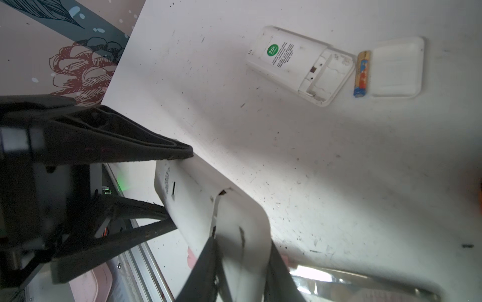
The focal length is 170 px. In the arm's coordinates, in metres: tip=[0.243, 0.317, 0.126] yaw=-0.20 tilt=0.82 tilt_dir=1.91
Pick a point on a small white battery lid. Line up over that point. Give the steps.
Small white battery lid: at (395, 71)
Spot straight below the gripper: (238, 245)
Error right in the image ≈ 0.112 m
Error up in the image ≈ 0.130 m
Image right, in the arm's axes = (cos(yaw), sin(yaw)) = (cos(-0.20), sin(-0.20)) = (0.980, -0.199)
Image up, in the arm's axes = (-sin(yaw), cos(yaw)) = (0.199, 0.980)
Move = error right · image right + error up · image up = 0.112 · (0.980, -0.199) + 0.130 · (0.199, 0.980) = (0.136, 0.105) m
New position = tip + move = (0.243, 0.317) + (0.136, 0.105) = (0.379, 0.422) m
Length of the move = √(0.136² + 0.105²) = 0.172 m
Already lined up (within 0.02 m)? 0.172 ≥ 0.02, so no
